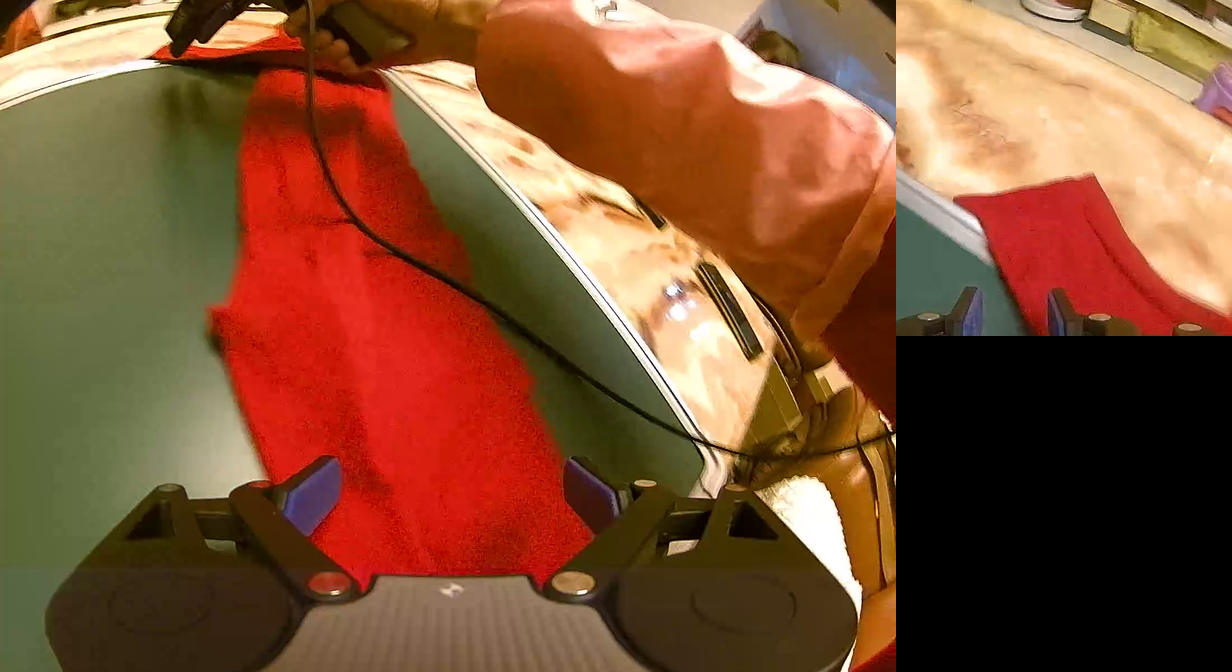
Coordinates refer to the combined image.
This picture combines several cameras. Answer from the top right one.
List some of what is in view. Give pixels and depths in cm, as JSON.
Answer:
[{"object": "marbled floor", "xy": [1013, 89], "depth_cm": 36.2}]

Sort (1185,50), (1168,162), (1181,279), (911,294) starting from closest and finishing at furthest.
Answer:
(911,294)
(1181,279)
(1168,162)
(1185,50)

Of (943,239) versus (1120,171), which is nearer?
(943,239)

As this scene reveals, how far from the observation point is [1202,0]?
154.8cm

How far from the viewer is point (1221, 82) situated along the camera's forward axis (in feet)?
3.490

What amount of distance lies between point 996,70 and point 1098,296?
0.238 metres

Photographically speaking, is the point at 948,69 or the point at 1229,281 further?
the point at 948,69

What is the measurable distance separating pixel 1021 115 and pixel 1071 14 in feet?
4.805

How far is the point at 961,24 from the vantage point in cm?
45.6

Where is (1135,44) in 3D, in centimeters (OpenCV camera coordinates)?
(31.1, -52.9, 167.2)

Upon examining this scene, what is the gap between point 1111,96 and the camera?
0.397 m

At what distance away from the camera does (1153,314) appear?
233mm

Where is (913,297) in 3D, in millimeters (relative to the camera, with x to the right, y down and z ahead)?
(-76, 66, 190)

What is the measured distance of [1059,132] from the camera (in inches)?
13.07

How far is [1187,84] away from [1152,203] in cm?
139.4

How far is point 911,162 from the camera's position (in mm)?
267

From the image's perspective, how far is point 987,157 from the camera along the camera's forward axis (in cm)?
29.0

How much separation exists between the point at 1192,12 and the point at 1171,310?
1.625 metres
